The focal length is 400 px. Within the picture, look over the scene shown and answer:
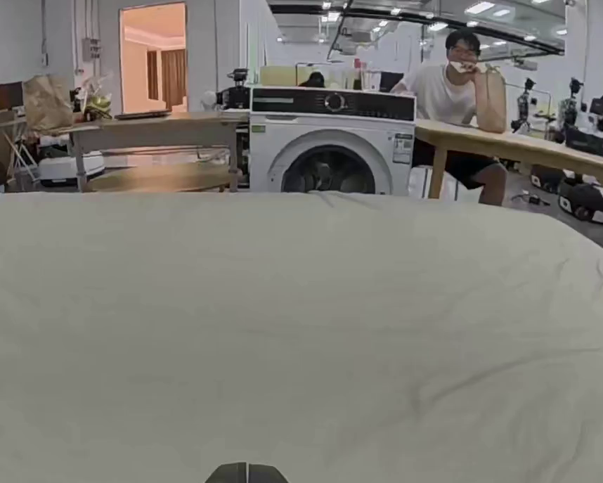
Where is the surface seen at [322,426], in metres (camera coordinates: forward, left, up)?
(0.290, -0.019, -0.143)

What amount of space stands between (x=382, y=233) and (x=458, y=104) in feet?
5.798

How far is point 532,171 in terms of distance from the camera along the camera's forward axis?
15.195 feet

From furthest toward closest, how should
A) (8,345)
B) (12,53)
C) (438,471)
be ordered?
1. (12,53)
2. (8,345)
3. (438,471)

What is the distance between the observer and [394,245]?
2.267ft

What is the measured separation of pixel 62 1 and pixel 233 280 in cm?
650.2

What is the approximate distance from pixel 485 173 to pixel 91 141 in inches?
80.93

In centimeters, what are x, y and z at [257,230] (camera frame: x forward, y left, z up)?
(72.1, 7.9, 2.0)

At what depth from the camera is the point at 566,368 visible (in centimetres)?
37.3

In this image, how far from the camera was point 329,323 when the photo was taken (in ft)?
1.427

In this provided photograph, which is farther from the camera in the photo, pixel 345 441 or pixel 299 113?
pixel 299 113

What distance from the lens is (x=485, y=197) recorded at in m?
2.185

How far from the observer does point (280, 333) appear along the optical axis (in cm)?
40.9

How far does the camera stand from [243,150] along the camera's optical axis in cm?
169.4

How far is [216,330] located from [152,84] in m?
6.638

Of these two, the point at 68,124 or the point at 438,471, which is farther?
the point at 68,124

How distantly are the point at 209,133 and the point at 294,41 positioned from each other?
6.345 metres

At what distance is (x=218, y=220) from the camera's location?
772 mm

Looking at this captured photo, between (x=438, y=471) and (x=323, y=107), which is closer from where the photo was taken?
(x=438, y=471)

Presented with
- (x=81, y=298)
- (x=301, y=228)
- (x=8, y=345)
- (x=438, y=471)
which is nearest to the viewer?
(x=438, y=471)

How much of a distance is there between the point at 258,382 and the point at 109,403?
131 millimetres

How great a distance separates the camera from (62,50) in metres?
4.886

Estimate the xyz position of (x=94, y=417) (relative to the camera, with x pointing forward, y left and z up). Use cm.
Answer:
(26.9, 16.5, -14.0)
